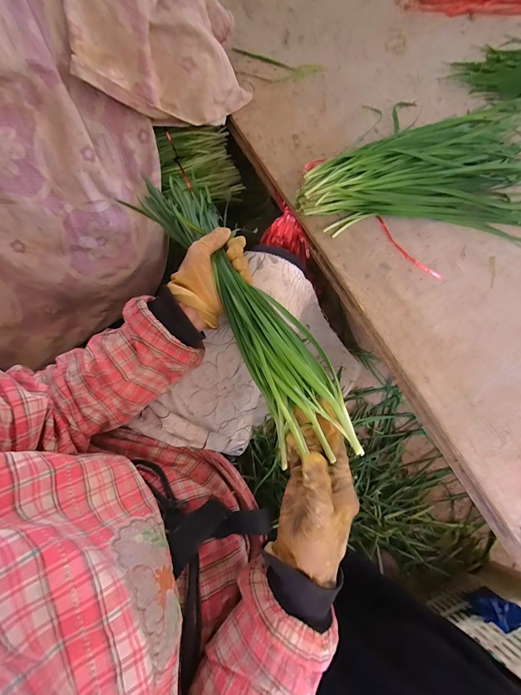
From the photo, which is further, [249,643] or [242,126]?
[242,126]

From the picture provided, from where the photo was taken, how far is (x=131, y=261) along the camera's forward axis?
600 mm

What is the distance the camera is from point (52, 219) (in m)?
0.50

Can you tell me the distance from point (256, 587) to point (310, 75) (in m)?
0.84

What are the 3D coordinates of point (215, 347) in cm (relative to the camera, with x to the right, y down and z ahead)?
(-5.9, 0.0, 38.5)

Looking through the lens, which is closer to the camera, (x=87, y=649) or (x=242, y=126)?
(x=87, y=649)

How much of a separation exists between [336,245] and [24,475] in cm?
45.0

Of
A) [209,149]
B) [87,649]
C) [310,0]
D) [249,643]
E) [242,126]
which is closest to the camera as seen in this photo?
[87,649]

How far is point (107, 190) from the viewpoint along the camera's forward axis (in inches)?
20.47

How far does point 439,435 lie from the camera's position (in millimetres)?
366

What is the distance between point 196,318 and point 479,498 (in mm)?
395

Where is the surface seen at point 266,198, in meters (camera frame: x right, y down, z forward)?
(0.014, -0.383, 0.754)

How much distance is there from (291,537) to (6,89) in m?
0.68

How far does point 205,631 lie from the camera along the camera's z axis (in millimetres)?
279

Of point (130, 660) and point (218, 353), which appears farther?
point (218, 353)

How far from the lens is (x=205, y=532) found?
0.979 ft

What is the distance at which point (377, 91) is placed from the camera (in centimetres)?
57.1

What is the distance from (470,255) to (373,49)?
0.53 m

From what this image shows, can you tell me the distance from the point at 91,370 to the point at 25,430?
0.246 feet

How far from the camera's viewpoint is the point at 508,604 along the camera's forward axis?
461 mm

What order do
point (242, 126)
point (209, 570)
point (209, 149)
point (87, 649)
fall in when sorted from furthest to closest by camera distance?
1. point (209, 149)
2. point (242, 126)
3. point (209, 570)
4. point (87, 649)

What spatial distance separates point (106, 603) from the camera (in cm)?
18.4

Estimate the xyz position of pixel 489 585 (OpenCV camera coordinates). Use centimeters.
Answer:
(43.8, 45.5, 56.1)
